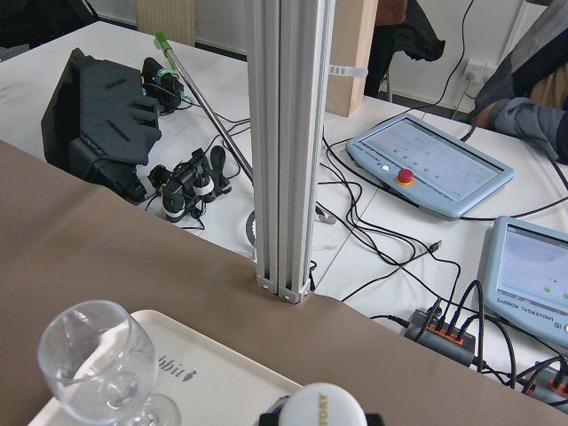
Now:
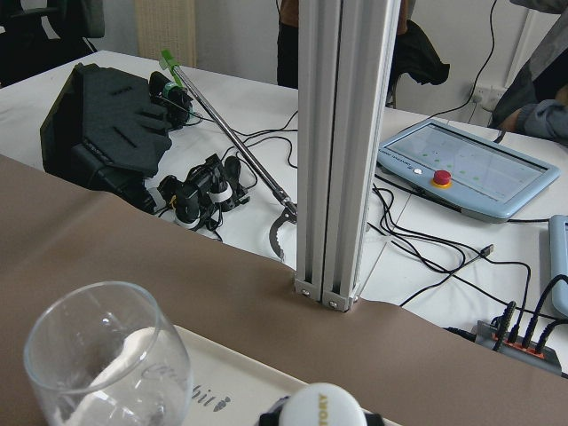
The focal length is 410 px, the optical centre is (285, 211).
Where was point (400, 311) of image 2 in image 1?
[341, 305]
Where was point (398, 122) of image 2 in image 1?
[377, 113]
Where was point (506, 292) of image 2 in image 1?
[444, 285]
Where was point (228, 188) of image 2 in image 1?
[210, 182]
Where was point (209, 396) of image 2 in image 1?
[179, 369]
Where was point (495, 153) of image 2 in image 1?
[459, 152]
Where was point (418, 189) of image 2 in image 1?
[384, 185]
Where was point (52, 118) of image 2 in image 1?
[51, 110]
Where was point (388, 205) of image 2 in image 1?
[355, 199]
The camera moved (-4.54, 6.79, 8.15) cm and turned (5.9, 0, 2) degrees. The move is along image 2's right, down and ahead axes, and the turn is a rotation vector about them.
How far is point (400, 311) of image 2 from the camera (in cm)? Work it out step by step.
Same point in image 1: (341, 305)
Lens distortion: small
With the camera's turn undone = (341, 305) rotated by (-5.9, 0, -2) degrees = (347, 349)
Disparity in x = 347 − 400 = -53 px
Pixels from centre = 347 − 285 = 62 px
Depth = (focal length × move right − pixels from centre × move ahead) ÷ disparity = (410 × (-4.54) − 62 × 8.15) ÷ (-53) = (-1861.4 − 505.3) ÷ (-53) = -2366.7 ÷ (-53) = 44.7 cm
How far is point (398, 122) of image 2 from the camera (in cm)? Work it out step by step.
Same point in image 1: (377, 113)
Lens distortion: small
With the camera's turn undone = (377, 113) rotated by (-5.9, 0, -2) degrees = (373, 154)
Disparity in y = 154 − 122 = 32 px
Pixels from centre = 154 − 211 = -57 px
Depth = (focal length × move down − pixels from centre × move ahead) ÷ disparity = (410 × 6.79 − (-57) × 8.15) ÷ 32 = (2783.9 − (-464.55)) ÷ 32 = 3248.45 ÷ 32 = 101.5 cm
